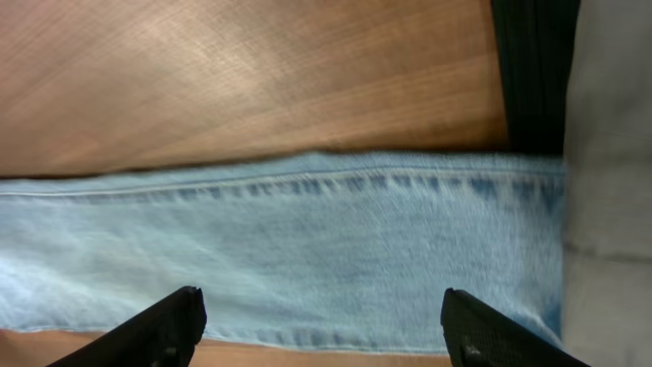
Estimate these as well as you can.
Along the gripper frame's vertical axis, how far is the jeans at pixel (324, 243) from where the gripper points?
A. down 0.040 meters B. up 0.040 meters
A
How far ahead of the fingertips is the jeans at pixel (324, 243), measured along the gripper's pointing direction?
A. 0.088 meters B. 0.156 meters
A
